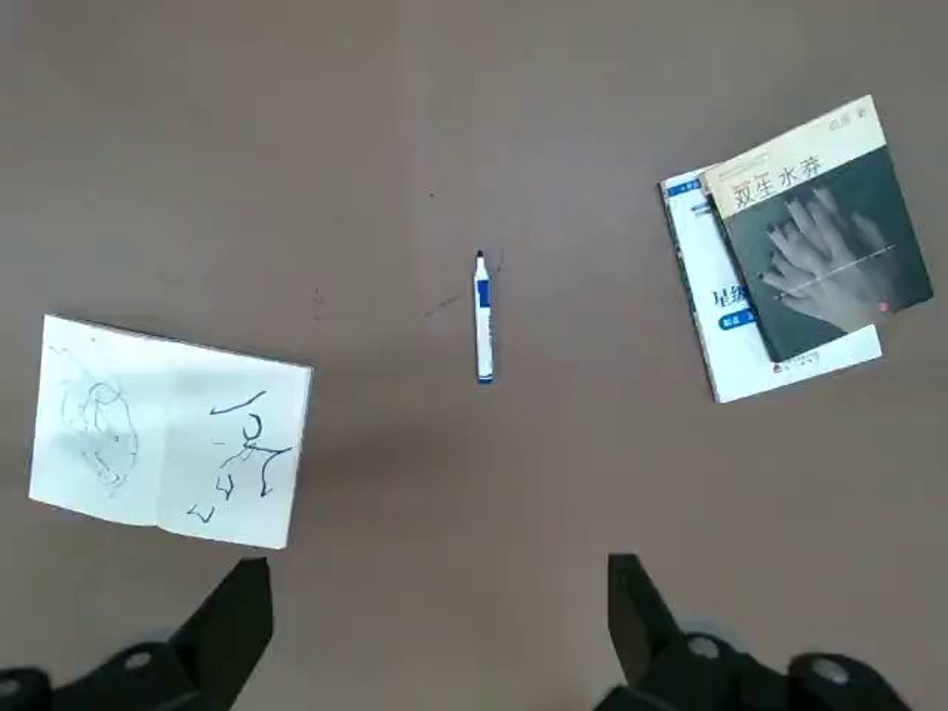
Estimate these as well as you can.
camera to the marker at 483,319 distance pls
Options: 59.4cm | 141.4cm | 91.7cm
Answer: 59.4cm
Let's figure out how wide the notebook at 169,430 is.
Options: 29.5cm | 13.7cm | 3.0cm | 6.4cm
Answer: 29.5cm
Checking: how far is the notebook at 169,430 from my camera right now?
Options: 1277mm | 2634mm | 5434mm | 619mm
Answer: 619mm
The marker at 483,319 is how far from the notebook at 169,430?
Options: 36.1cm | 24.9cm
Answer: 36.1cm
